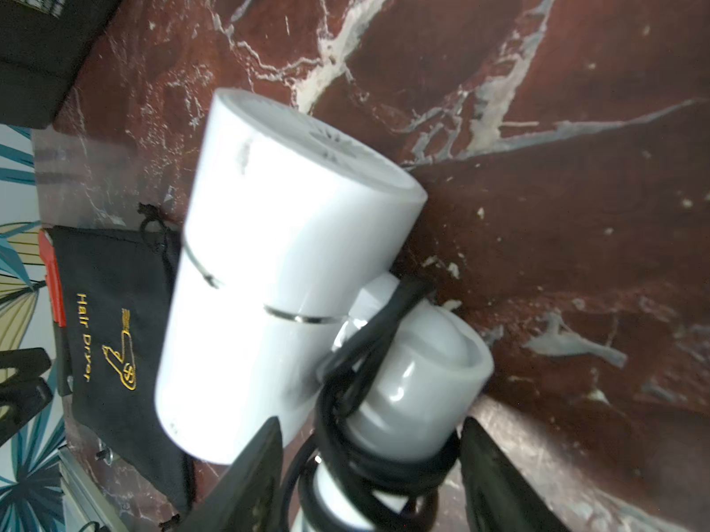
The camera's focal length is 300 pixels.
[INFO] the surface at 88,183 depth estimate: 0.331 m
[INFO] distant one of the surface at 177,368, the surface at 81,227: the surface at 81,227
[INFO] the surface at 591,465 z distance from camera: 0.092 m
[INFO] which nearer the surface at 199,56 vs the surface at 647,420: the surface at 647,420
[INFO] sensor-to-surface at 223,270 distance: 0.083 m
